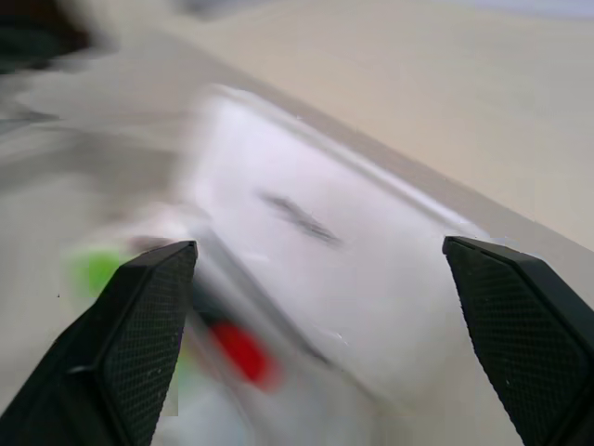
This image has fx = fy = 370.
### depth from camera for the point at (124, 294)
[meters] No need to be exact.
0.07 m

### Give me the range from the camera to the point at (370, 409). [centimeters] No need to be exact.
17 cm

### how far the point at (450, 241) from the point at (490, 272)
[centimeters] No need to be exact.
2 cm

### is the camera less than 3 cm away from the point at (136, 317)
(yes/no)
no

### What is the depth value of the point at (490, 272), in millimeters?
80 mm

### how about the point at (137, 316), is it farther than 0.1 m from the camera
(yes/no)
no

